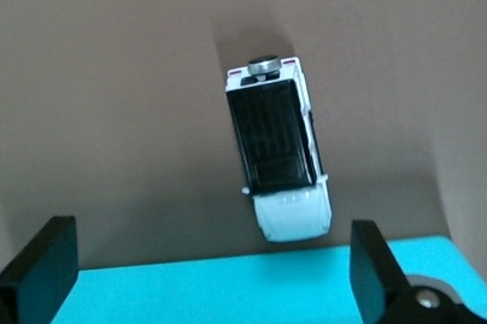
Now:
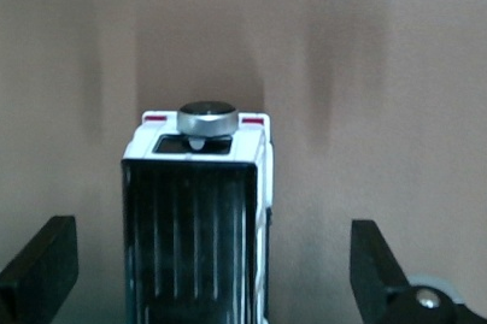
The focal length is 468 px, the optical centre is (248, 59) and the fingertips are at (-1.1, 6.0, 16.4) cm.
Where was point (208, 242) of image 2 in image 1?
[278, 124]
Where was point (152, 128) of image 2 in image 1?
[235, 76]
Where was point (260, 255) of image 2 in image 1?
[309, 132]
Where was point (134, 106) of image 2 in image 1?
[220, 71]
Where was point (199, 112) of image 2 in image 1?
[258, 61]
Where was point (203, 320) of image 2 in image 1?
[284, 165]
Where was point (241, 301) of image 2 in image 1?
[302, 153]
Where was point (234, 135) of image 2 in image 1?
[280, 70]
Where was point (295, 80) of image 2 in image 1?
[310, 35]
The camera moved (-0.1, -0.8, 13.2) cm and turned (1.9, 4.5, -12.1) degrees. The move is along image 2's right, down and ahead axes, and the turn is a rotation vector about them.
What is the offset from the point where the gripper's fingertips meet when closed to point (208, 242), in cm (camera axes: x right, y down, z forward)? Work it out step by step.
In image 1: (278, 124)
Lens distortion: small
Without the rotation = (278, 124) rotated by (-1.9, -4.5, 12.1) degrees = (226, 141)
Parallax in y = 141 − 242 = -101 px
Pixels from centre = 141 − 59 = 82 px
Depth = (focal length × move down − pixels from centre × move ahead) ÷ parallax = (468 × (-0.8) − 82 × 13.2) ÷ (-101) = (-374.4 − 1082.4) ÷ (-101) = -1456.8 ÷ (-101) = 14.4 cm
Right of the camera = (x − centre x) × depth ÷ focal length = (208 − 248) × 14.4 ÷ 468 = -1.2 cm
Down from the camera = (y − centre y) × depth ÷ focal length = (242 − 59) × 14.4 ÷ 468 = 5.6 cm
From the fingertips = (right, down, depth) − fingertips = (-1.2, 5.6, 14.4) − (-1.1, 6.0, 16.4) = (-0.1, -0.4, -2.0) cm
If I closed now, would that point be between the fingertips? yes
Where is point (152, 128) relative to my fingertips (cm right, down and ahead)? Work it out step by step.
In image 1: (235, 76)
Lens distortion: small
Without the rotation = (235, 76) rotated by (-1.9, -4.5, 12.1) degrees = (193, 85)
Parallax in y = 85 − 128 = -43 px
Pixels from centre = 85 − 59 = 26 px
Depth = (focal length × move down − pixels from centre × move ahead) ÷ parallax = (468 × (-0.8) − 26 × 13.2) ÷ (-43) = (-374.4 − 343.2) ÷ (-43) = -717.6 ÷ (-43) = 16.7 cm
Right of the camera = (x − centre x) × depth ÷ focal length = (152 − 248) × 16.7 ÷ 468 = -3.4 cm
Down from the camera = (y − centre y) × depth ÷ focal length = (128 − 59) × 16.7 ÷ 468 = 2.5 cm
From the fingertips = (right, down, depth) − fingertips = (-3.4, 2.5, 16.7) − (-1.1, 6.0, 16.4) = (-2.3, -3.5, 0.3) cm
If I closed now, would that point be between the fingertips? no
